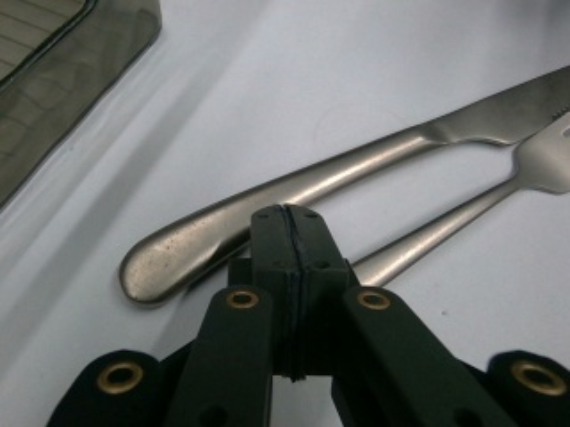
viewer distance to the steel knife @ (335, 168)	13cm
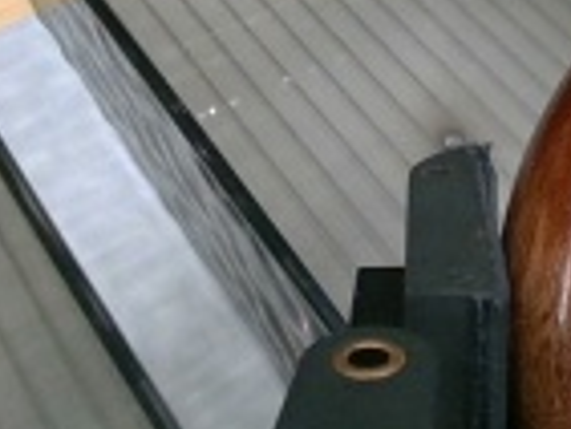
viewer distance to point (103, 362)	22cm
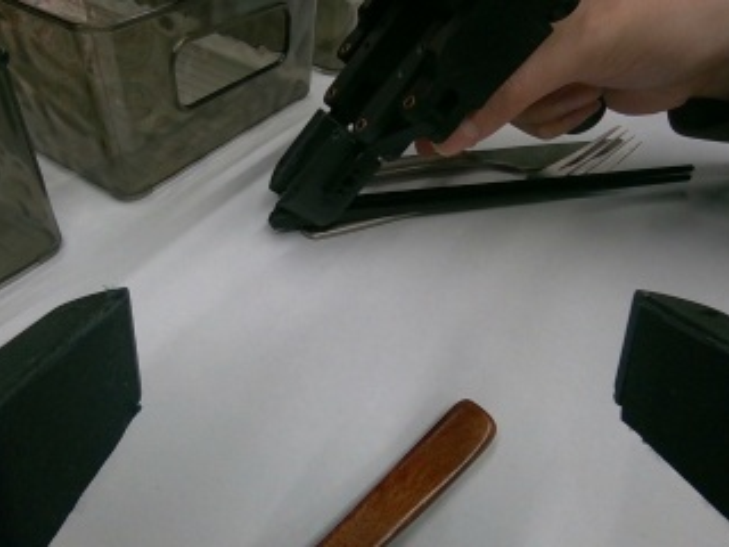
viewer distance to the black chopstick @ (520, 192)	26cm
